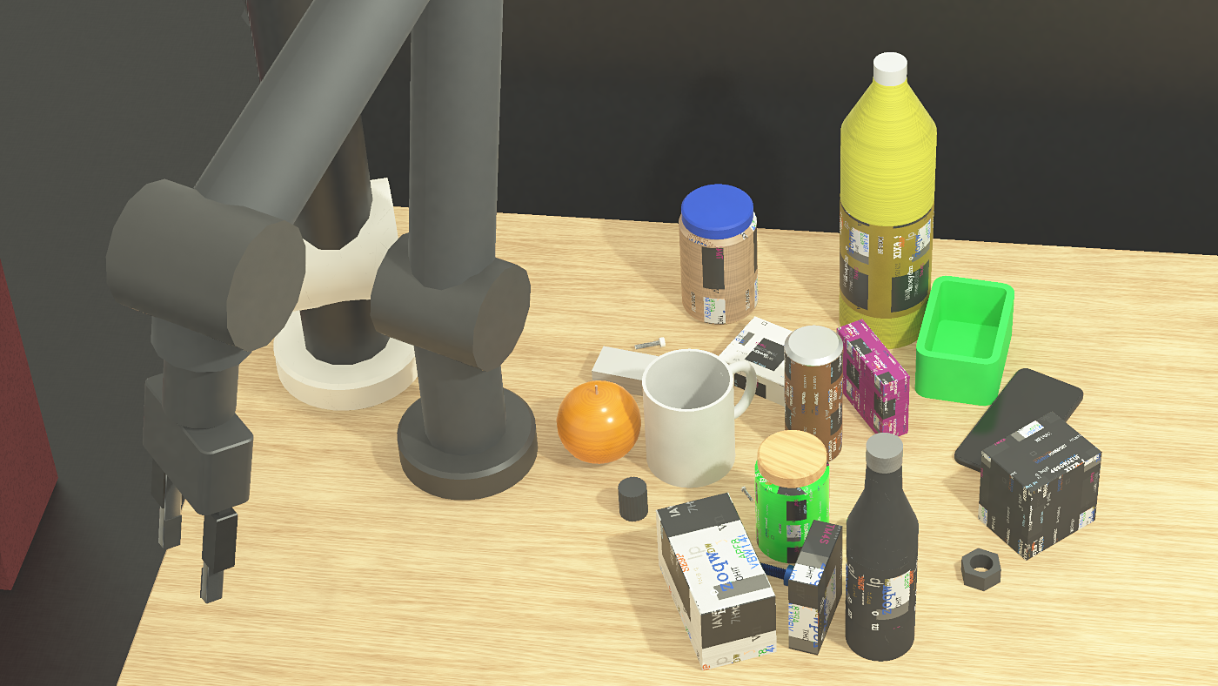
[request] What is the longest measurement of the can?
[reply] around 0.1 m
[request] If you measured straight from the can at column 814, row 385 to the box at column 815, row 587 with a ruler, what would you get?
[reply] around 0.2 m
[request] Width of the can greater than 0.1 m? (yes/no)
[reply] no
